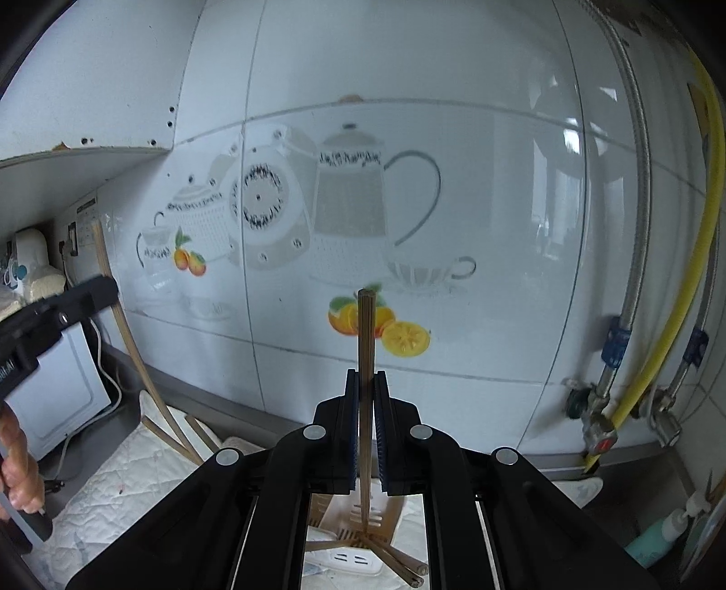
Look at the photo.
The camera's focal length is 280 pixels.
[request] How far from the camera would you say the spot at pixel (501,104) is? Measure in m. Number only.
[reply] 0.167
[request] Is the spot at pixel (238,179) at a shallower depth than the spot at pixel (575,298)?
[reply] nope
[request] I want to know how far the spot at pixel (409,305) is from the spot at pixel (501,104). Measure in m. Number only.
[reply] 0.203
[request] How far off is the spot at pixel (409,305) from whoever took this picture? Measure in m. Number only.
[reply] 0.250
